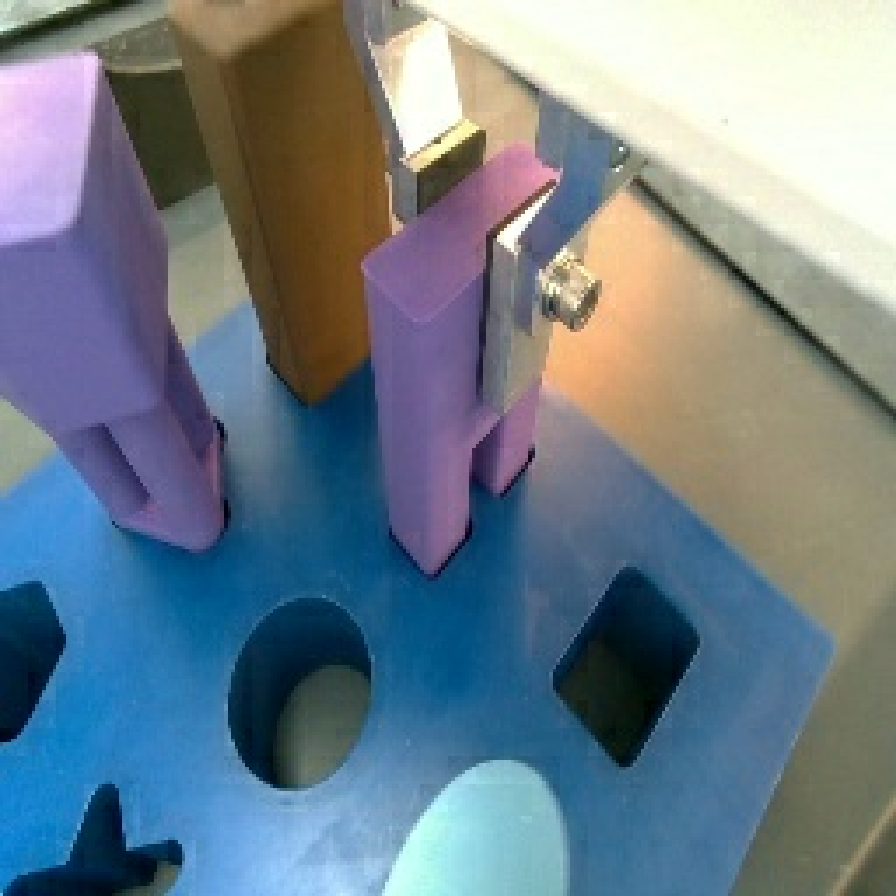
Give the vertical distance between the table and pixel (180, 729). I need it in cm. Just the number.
4.8
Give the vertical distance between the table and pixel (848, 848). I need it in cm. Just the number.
0.0
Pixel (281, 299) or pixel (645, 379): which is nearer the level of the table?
pixel (645, 379)
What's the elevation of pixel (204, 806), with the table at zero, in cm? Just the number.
4.9
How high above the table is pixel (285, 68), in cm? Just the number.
14.0
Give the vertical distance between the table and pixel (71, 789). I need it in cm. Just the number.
4.9
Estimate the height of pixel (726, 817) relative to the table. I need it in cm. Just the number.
4.8
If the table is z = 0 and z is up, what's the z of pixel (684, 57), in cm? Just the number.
17.9
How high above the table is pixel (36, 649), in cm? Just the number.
1.8
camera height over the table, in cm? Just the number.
21.2
